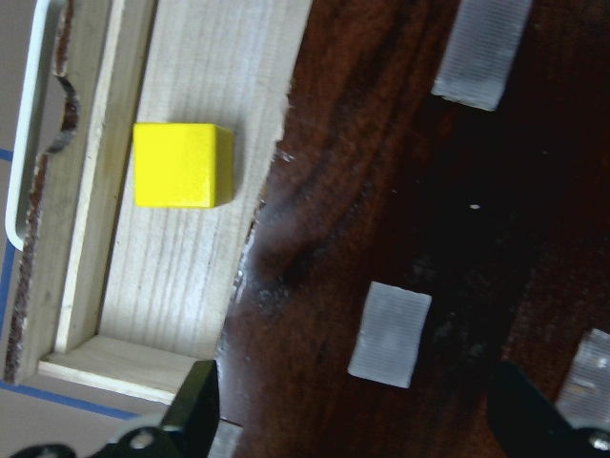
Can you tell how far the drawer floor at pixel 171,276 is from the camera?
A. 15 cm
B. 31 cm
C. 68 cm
B
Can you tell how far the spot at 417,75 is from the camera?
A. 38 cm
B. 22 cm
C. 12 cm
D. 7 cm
B
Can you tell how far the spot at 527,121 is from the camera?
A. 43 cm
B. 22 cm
B
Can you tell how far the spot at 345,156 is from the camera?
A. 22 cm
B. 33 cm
A
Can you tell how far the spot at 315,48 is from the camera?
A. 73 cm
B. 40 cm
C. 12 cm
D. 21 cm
D
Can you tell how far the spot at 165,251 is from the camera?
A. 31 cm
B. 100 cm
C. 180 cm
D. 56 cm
A
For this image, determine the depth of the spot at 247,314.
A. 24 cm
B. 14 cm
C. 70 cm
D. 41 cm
A
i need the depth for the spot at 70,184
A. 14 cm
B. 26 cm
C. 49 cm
B
